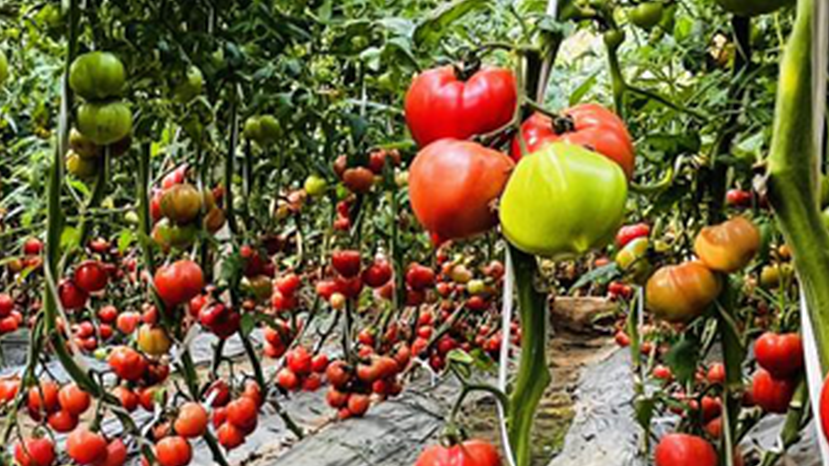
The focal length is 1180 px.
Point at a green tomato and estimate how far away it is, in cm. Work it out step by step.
Position in the image: (562, 199)
Edge pixels: (499, 221), (626, 180)
Span in the image = √((626 − 499)² + (221 − 180)²) = 133 px
Actual span ≈ 7.3 cm
Depth = focal length × actual span ÷ span in the image = 1180 × 7.3 ÷ 133 = 64.8 cm
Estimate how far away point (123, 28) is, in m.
1.391
